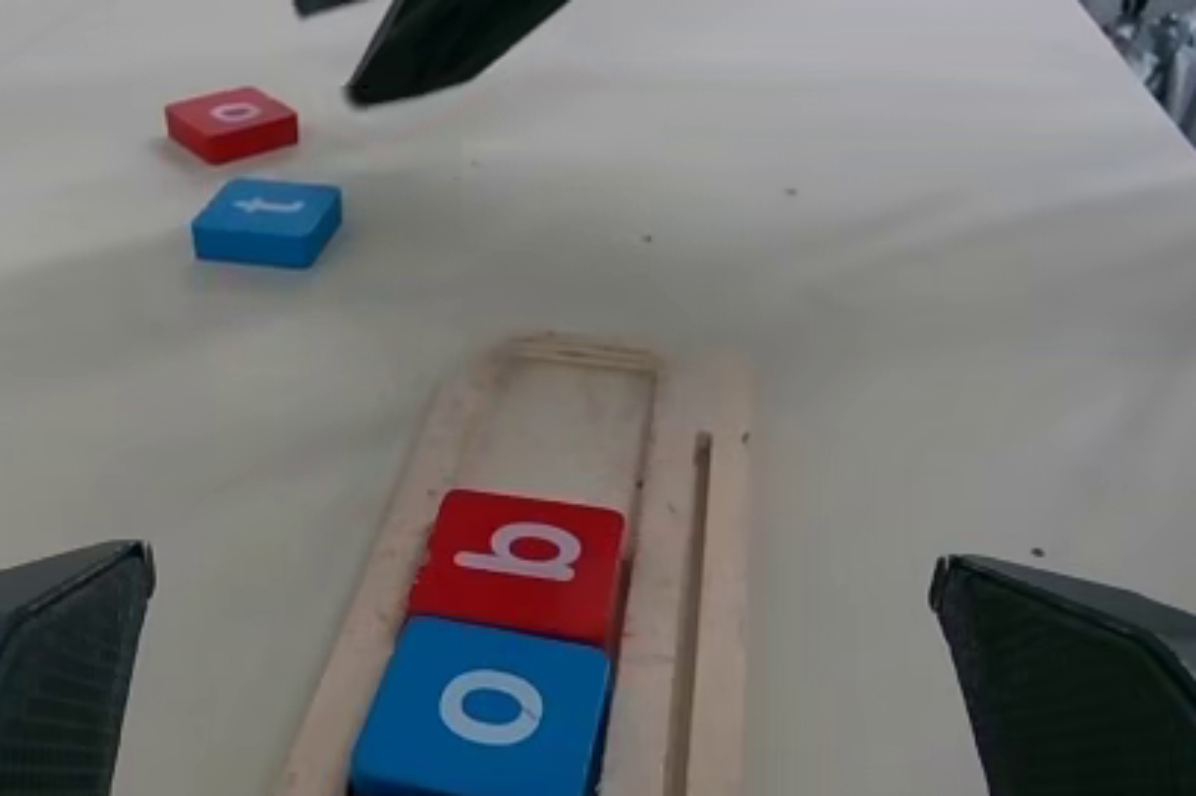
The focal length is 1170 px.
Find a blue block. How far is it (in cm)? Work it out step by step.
Pixel: (484, 714)
Edges: (374, 704), (595, 743)
Span in pixels = sqrt((595 - 374)**2 + (743 - 704)**2) = 224 px
Real span ~ 2.8 cm
Depth = focal length * real span / span in pixels = 1170 * 2.8 / 224 = 14.6 cm
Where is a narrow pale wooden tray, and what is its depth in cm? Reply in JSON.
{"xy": [564, 420], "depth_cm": 21.8}
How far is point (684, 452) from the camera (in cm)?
20.5
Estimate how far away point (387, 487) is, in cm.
20.6
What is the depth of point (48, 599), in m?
0.08
